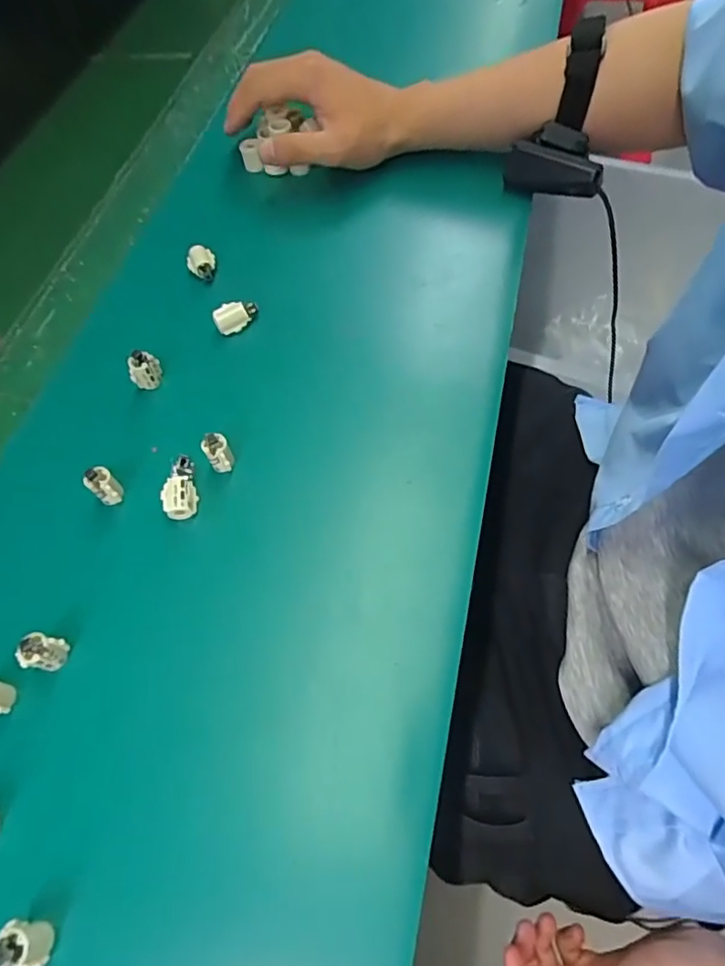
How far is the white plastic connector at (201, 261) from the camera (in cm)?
43.0
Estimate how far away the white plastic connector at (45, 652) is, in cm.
28.2
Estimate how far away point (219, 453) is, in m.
0.326
